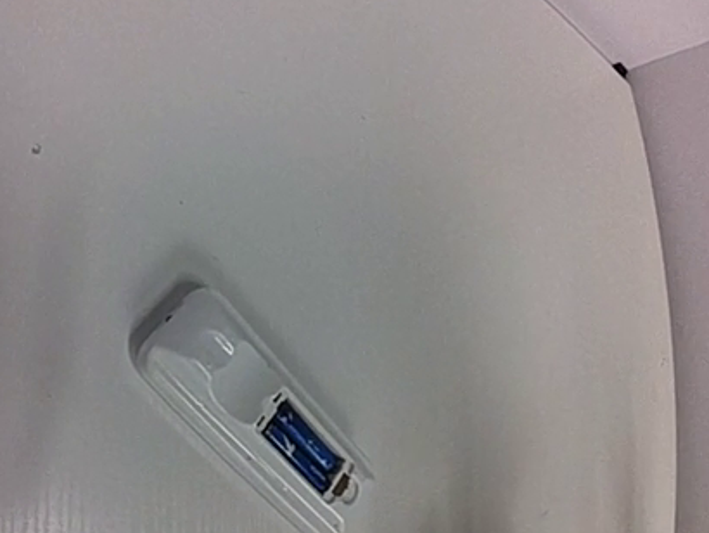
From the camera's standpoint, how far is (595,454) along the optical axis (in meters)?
0.496

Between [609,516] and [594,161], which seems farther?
[594,161]

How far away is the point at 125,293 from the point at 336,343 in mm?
117

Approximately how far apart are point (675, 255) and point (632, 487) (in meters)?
0.355

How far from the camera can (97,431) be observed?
0.212m

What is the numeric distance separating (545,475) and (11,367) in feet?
1.271

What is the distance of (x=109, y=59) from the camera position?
250 millimetres

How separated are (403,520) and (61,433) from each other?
0.200m

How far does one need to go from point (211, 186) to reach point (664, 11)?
0.727 metres

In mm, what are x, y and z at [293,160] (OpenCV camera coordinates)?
(-33, -57, 313)

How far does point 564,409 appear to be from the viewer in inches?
18.26

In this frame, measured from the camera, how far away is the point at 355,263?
12.94 inches

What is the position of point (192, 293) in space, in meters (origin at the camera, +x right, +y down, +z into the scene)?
(-0.069, 0.011, 0.245)

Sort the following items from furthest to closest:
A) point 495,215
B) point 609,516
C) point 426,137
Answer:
point 609,516
point 495,215
point 426,137

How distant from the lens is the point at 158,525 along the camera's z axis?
22.0 cm

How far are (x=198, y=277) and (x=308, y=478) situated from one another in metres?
0.104

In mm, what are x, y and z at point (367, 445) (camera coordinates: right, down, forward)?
(8, 96, 308)

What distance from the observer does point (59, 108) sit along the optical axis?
0.228 meters

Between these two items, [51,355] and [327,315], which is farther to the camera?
[327,315]

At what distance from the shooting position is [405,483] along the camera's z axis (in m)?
0.322

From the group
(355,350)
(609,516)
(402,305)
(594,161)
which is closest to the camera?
(355,350)

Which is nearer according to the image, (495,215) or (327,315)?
(327,315)

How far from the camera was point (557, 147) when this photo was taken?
556 millimetres
